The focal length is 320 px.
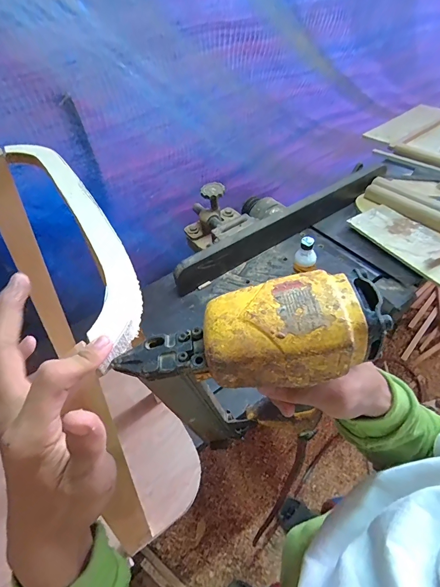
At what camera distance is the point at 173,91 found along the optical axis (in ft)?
3.736

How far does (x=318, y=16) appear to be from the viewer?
1.274 meters

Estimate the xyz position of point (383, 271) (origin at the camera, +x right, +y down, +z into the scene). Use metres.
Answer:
(0.485, -0.066, 0.945)

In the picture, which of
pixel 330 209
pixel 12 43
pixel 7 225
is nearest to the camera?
pixel 7 225

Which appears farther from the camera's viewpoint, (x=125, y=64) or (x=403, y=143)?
(x=403, y=143)

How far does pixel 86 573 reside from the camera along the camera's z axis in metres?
0.219

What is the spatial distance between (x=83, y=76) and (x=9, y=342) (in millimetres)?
958

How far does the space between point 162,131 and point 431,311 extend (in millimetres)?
1606

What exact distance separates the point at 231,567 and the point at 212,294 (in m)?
1.023

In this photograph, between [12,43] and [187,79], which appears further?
[187,79]

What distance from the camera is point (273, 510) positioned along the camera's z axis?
4.123 feet

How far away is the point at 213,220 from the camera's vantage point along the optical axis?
106.3cm

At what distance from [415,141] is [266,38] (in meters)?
0.746

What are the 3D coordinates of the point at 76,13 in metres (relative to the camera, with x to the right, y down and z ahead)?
(-0.375, -0.733, 0.835)

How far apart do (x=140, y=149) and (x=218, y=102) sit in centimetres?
44.4

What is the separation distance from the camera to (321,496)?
125.9 cm

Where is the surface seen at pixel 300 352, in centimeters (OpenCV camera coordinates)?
(4.5, 3.3, 17.7)

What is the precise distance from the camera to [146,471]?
62.5 cm

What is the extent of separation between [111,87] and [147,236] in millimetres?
547

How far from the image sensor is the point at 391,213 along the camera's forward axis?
1.047m

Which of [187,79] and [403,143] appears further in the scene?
[403,143]

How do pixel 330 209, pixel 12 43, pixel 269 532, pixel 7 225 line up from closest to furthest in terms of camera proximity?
1. pixel 7 225
2. pixel 12 43
3. pixel 330 209
4. pixel 269 532

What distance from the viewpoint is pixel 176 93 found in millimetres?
1144
